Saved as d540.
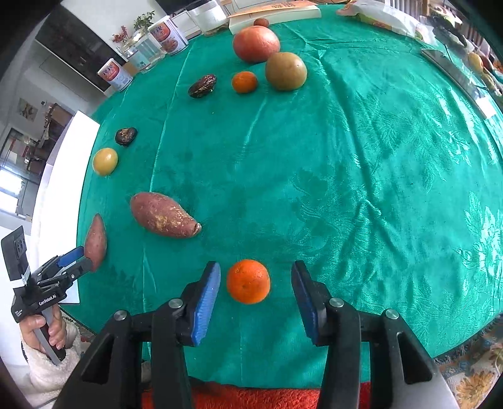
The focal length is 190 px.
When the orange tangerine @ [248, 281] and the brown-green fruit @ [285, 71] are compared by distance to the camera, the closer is the orange tangerine.
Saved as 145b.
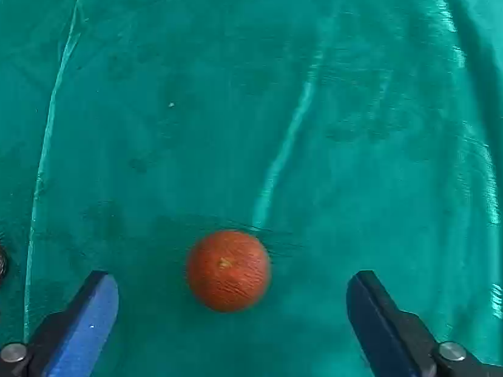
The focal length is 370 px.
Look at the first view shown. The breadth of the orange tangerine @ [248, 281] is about 26 mm.
